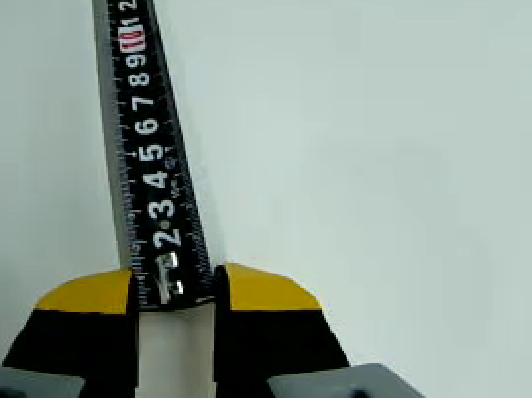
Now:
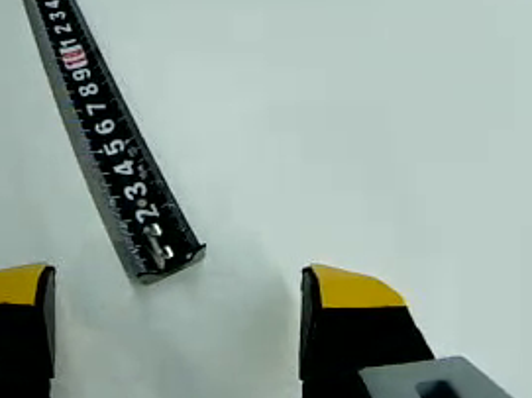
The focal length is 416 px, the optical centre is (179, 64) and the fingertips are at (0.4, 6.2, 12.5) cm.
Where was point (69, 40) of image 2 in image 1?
[131, 18]
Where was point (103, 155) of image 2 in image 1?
[135, 160]
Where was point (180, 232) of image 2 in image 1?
[198, 271]
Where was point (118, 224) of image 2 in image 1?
[131, 243]
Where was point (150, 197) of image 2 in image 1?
[175, 220]
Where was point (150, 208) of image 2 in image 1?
[171, 233]
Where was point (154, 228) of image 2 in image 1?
[169, 257]
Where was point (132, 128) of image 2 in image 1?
[176, 135]
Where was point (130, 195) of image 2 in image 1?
[154, 212]
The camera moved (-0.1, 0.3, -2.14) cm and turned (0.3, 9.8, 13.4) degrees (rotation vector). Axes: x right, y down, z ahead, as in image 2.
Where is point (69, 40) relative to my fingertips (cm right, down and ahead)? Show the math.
Same point in image 1: (131, 18)
Lens distortion: too large to triangulate
Depth by eye ≈ 19.6 cm
Right of the camera = (x − centre x) × depth / focal length = (69 − 179) × 19.6 / 416 = -5.2 cm
Down from the camera = (y − centre y) × depth / focal length = (40 − 64) × 19.6 / 416 = -1.1 cm
From the fingertips = (right, down, depth) − fingertips = (-5.2, -1.1, 19.6) − (0.4, 6.2, 12.5) = (-5.6, -7.3, 7.1) cm
Between the fingers? no
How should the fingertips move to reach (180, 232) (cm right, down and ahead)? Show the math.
Same point in image 1: (198, 271)
Lens distortion: too large to triangulate
Depth by eye ≈ 13.9 cm
Right of the camera ≈ 0.0 cm
Down from the camera ≈ 6.0 cm
From the fingertips = (right, down, depth) − fingertips = (0.0, 6.0, 13.9) − (0.4, 6.2, 12.5) = (-0.4, -0.2, 1.4) cm
Between the fingers? maybe
